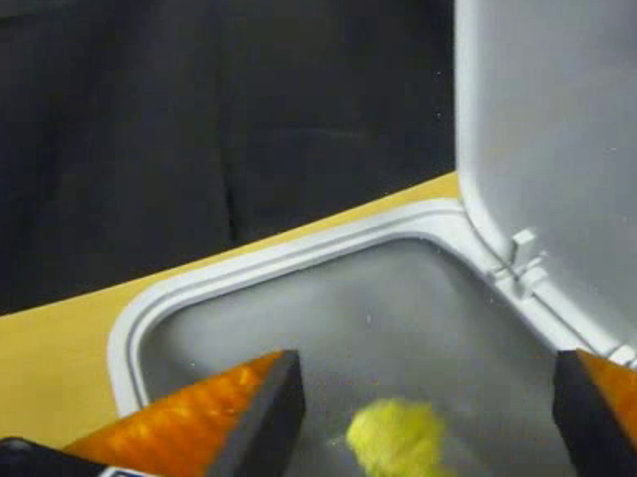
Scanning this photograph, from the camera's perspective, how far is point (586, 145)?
160mm

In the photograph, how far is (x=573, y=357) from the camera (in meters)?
0.13

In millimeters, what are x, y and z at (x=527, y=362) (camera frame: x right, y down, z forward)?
(102, 76, 246)

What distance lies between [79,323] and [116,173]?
1.250 ft

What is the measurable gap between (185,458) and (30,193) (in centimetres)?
100.1

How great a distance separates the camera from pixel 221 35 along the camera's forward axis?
0.69 meters

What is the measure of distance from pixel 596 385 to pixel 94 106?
782 millimetres

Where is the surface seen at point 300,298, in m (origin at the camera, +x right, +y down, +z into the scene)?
(-0.010, 0.035, 0.267)

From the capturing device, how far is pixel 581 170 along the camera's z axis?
168mm

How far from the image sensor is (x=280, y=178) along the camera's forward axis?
0.84 metres

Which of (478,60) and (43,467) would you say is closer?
(43,467)

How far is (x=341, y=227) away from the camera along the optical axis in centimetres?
25.9

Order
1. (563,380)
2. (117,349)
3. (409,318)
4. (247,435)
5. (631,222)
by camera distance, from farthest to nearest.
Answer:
1. (409,318)
2. (117,349)
3. (631,222)
4. (563,380)
5. (247,435)

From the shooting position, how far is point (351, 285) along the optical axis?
0.27m

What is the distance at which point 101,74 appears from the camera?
0.68m

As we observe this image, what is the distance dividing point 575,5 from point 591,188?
0.07 m

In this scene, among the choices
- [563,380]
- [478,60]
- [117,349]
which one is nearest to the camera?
[563,380]

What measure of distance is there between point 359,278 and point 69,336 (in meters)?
0.41

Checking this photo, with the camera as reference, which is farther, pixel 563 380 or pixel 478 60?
pixel 478 60

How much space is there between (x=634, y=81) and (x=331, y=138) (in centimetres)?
66.8

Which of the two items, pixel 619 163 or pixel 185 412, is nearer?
pixel 185 412

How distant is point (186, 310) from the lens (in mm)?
240

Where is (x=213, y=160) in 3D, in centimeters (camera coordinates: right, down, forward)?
(-16.9, -13.5, 81.1)
